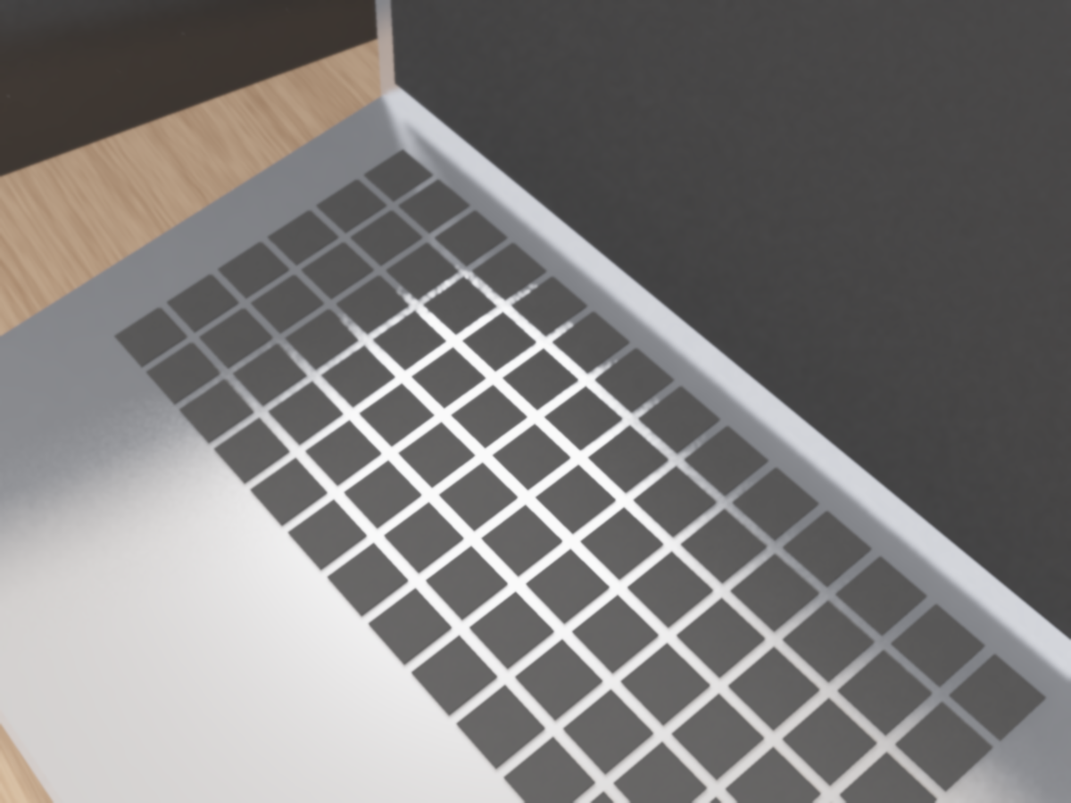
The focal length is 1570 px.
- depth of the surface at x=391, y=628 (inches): 16.1
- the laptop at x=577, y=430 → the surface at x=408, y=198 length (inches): 4.2
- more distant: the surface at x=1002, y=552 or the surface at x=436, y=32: surface at x=436, y=32
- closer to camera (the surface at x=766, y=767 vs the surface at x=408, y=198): surface at x=766, y=767
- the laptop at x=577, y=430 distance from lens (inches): 17.3
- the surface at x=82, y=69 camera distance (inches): 20.6
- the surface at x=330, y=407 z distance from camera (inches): 17.9
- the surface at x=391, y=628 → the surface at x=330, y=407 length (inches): 3.0
